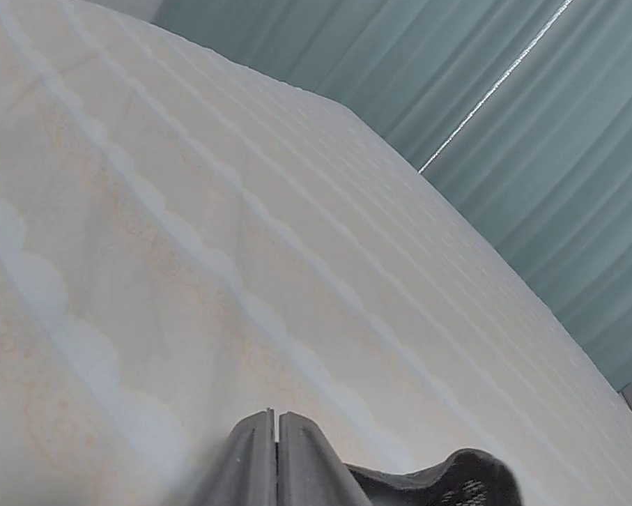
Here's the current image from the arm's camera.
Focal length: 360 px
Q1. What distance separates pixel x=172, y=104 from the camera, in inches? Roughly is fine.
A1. 10

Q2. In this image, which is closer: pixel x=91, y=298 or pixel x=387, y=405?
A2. pixel x=91, y=298

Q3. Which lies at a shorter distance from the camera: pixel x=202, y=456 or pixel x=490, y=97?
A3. pixel x=202, y=456

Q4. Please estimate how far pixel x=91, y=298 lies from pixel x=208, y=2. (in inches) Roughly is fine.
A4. 79

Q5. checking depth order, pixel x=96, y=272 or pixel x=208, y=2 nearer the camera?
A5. pixel x=96, y=272

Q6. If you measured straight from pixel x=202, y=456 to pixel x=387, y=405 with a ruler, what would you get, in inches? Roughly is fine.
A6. 4

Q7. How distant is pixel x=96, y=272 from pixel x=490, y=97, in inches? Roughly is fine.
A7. 57

